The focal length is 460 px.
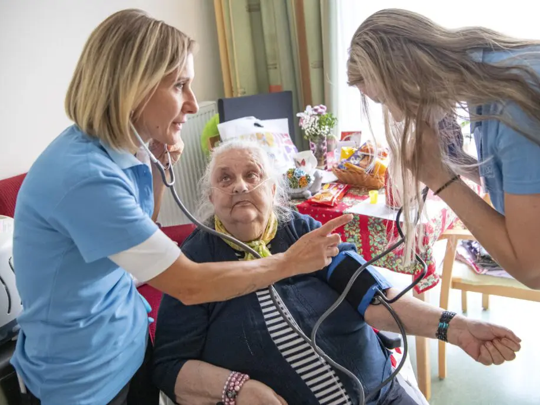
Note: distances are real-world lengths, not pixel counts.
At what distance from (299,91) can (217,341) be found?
93.1 inches

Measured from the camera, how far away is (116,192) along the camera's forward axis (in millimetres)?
813

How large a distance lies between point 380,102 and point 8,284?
1091mm

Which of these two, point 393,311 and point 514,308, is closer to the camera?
point 393,311

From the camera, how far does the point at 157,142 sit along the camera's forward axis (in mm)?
1192

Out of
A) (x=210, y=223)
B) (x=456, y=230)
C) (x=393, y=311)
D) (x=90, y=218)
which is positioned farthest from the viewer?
(x=456, y=230)

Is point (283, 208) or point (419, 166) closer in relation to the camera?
point (419, 166)

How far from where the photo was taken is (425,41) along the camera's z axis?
0.87 meters

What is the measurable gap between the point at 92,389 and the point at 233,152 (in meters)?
0.78

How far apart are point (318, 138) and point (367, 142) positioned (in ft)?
1.44

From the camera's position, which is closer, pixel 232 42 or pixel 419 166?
pixel 419 166

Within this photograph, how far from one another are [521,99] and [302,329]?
759 millimetres

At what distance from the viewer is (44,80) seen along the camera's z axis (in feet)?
6.96

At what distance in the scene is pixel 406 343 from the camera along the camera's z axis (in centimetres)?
114

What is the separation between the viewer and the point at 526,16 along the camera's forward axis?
7.97 feet

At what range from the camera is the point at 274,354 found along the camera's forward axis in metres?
1.18

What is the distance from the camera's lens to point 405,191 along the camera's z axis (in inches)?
41.1

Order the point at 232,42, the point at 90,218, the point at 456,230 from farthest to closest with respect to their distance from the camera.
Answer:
the point at 232,42 → the point at 456,230 → the point at 90,218

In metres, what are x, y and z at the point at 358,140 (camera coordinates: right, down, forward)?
(0.50, -0.35, 2.56)

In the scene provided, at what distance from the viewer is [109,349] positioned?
1.01 metres

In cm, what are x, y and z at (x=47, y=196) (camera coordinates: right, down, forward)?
(-40, -1, 82)

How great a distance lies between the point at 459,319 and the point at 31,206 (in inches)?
40.0

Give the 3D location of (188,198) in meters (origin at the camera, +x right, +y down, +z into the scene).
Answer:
(-0.57, -0.02, 3.19)
